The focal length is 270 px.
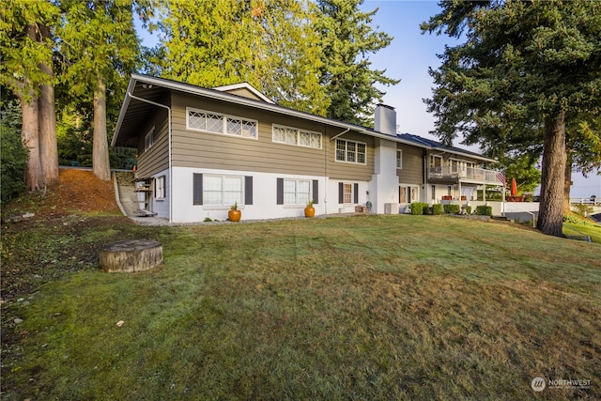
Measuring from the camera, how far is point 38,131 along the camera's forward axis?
1266cm

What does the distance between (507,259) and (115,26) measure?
18042 mm

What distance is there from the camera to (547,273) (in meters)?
4.55

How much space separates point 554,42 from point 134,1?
20.7 m

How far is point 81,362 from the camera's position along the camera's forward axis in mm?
2209

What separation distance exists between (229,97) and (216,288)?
804cm

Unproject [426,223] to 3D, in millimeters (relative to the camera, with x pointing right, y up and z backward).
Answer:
(5422, -1008, -11453)

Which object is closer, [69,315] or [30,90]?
[69,315]

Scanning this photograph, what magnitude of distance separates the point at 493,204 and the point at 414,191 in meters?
5.02

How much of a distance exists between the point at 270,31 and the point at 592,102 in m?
19.1

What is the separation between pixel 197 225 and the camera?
881cm

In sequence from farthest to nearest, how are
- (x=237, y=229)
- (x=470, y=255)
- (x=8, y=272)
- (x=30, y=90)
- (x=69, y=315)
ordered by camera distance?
(x=30, y=90) > (x=237, y=229) > (x=470, y=255) > (x=8, y=272) > (x=69, y=315)

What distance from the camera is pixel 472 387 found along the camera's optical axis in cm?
194

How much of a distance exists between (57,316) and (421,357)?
3747 mm

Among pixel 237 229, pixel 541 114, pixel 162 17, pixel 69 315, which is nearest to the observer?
pixel 69 315

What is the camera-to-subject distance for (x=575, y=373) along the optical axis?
6.88 feet

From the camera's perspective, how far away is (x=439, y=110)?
15.3 m

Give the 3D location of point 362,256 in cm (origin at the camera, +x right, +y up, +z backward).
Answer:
(128, -115, -546)

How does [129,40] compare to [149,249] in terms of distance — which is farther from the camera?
[129,40]

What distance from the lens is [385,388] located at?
6.35 feet

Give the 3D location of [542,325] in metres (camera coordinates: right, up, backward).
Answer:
(2.52, -1.30, -2.78)

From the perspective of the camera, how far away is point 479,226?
11.1 meters

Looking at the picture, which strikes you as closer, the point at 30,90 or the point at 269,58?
the point at 30,90
